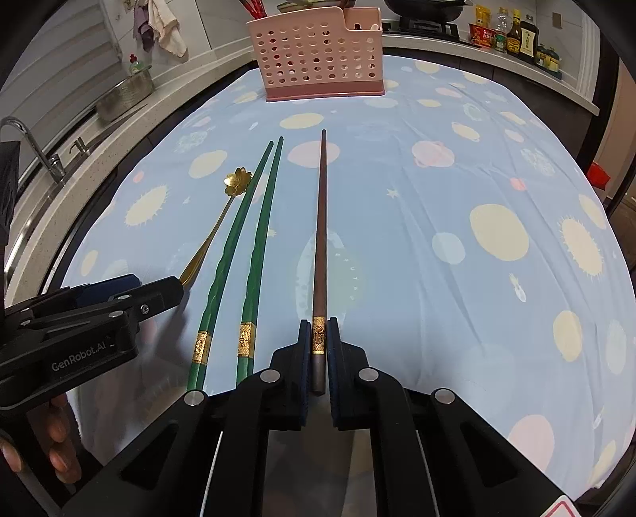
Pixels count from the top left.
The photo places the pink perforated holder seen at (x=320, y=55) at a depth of 10 inches.
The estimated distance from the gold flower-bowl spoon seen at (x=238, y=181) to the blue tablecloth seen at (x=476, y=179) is 8 inches.
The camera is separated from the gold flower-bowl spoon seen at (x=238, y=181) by 8 inches.
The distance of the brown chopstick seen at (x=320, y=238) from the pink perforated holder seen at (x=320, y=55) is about 11 inches.
